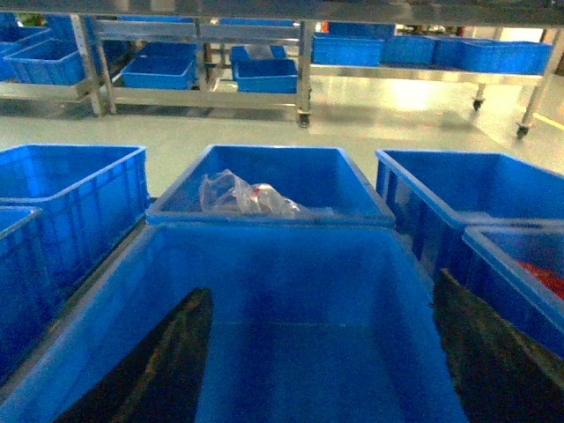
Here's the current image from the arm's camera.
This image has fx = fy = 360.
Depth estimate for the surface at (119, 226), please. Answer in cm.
About 77 centimeters.
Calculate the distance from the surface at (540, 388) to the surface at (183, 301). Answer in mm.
Roughly 80 millimeters in a straight line.
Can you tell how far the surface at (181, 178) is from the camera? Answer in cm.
Depth: 65 centimeters.
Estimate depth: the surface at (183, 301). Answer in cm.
The depth is 9 centimeters.
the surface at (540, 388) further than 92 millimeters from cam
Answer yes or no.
No
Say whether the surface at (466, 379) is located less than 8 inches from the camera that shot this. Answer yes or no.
Yes
